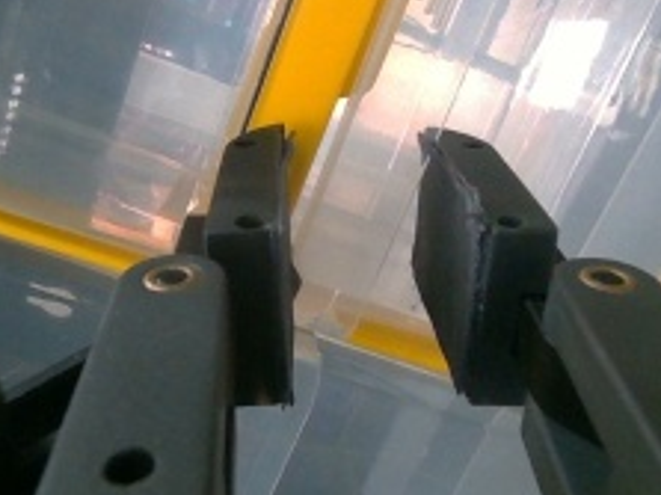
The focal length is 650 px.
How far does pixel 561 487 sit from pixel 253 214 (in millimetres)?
49

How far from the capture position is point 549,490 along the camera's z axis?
0.255ft

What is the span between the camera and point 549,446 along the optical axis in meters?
0.08

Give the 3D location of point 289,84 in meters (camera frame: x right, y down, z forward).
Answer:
(-0.006, -0.023, 0.090)

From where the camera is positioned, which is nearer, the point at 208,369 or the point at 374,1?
the point at 208,369

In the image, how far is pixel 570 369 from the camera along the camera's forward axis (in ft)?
0.24

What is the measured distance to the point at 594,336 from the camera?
0.07 metres

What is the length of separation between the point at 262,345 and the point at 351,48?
4.2cm

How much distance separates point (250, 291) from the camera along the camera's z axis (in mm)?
82

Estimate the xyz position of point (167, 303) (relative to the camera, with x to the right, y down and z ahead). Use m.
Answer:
(-0.018, 0.006, 0.071)

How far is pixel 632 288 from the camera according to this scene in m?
0.08

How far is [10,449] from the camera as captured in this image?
0.206ft

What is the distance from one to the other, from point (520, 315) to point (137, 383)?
0.05m

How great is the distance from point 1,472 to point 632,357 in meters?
0.06

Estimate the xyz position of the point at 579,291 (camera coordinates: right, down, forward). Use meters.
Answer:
(0.029, 0.005, 0.077)

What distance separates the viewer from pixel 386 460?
219mm

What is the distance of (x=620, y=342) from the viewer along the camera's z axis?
68 mm

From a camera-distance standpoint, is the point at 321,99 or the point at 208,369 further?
the point at 321,99
